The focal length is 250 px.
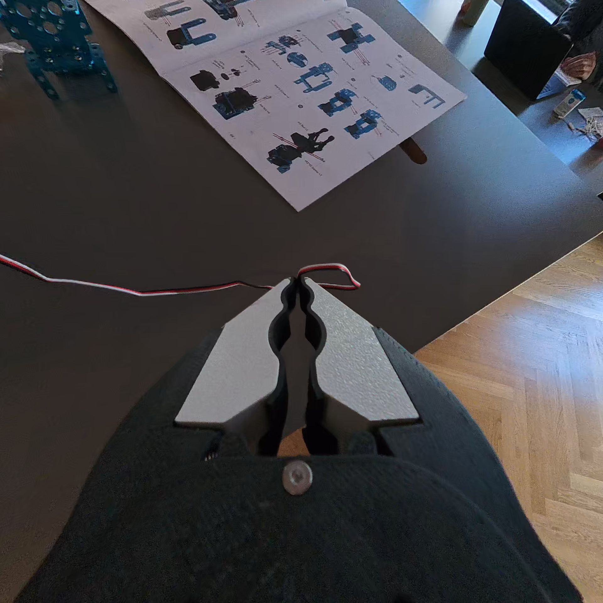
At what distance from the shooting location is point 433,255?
0.229 metres

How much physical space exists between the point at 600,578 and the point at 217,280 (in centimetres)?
197.6

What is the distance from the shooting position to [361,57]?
313 mm

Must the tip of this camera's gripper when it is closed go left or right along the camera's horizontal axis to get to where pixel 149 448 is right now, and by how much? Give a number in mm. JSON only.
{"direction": "left", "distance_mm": 34}

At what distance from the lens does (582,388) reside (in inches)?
53.10

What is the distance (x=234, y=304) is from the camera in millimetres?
191

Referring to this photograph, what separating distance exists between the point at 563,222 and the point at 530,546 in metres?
0.344

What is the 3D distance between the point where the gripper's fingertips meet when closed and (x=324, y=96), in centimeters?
25.1

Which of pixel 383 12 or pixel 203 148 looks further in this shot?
pixel 383 12

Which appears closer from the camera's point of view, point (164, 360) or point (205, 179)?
point (164, 360)

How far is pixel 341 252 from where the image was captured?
218 mm

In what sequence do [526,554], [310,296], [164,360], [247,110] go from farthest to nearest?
[247,110] > [164,360] > [310,296] > [526,554]

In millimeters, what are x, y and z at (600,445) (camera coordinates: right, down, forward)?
(1483, 714, 1257)

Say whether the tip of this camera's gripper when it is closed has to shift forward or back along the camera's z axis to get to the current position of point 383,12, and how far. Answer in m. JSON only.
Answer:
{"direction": "forward", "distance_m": 0.201}

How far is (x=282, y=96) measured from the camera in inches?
10.70

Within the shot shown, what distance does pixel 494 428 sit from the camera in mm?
1222

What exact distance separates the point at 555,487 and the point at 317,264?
1739 mm

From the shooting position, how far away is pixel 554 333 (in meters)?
1.442

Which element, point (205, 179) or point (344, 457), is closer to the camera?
point (344, 457)

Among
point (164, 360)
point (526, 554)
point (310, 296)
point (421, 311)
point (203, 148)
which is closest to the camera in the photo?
point (526, 554)

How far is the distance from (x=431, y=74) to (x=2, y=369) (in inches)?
19.99

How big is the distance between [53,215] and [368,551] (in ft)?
0.905

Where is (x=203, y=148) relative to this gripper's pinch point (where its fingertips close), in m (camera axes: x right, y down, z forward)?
(-0.090, -0.130, 0.083)

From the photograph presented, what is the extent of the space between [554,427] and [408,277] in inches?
66.55

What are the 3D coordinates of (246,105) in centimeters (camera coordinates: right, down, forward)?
(-5.6, -20.2, 26.0)

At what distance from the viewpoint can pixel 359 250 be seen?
0.725ft

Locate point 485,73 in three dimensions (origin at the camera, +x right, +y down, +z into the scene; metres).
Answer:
(0.765, -0.952, 1.055)
